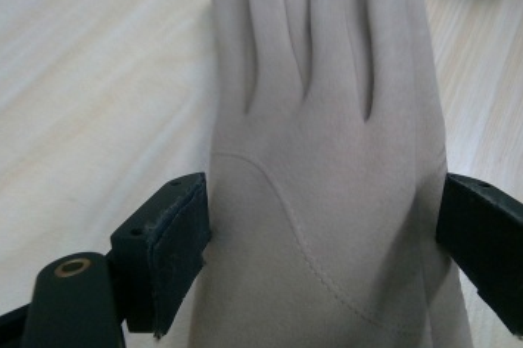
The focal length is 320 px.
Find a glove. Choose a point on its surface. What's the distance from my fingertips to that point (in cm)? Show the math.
Where the fingertips would meet: pixel (323, 193), depth ≈ 11.4 cm
Glove: pixel (329, 275), depth ≈ 9.8 cm
Forward = object depth − fingertip depth = 9.8 − 11.4 = -1.6 cm
Right of the fingertips ≈ 0.1 cm
Down from the fingertips ≈ 2.4 cm
Total distance = √(forward² + right² + down²) = √((-1.6)² + 0.1² + 2.4²) = 2.9 cm
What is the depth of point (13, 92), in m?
0.13
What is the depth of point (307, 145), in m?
0.12
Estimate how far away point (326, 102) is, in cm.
13.1
